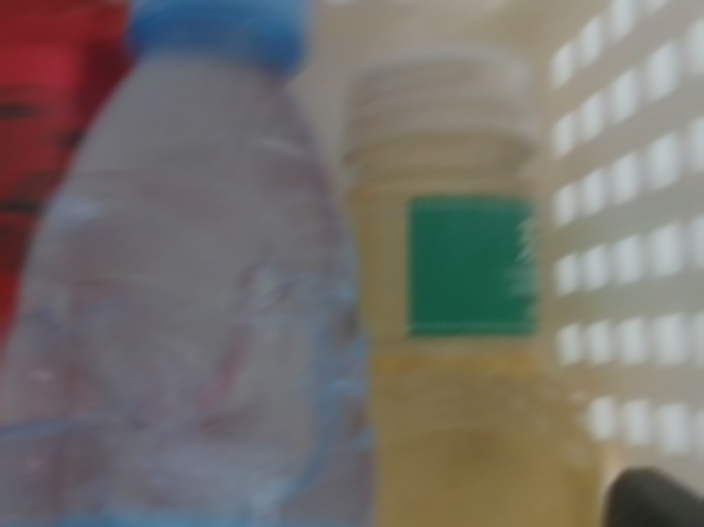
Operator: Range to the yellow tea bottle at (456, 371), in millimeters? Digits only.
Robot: 192
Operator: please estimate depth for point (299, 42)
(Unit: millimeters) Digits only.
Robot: 200
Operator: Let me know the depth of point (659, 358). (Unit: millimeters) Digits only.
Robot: 192
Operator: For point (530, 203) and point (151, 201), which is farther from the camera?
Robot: point (530, 203)
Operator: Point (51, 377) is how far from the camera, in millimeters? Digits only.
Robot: 151
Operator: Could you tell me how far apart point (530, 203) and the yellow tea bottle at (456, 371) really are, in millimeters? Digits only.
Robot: 40
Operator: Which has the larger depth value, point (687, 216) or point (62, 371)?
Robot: point (687, 216)
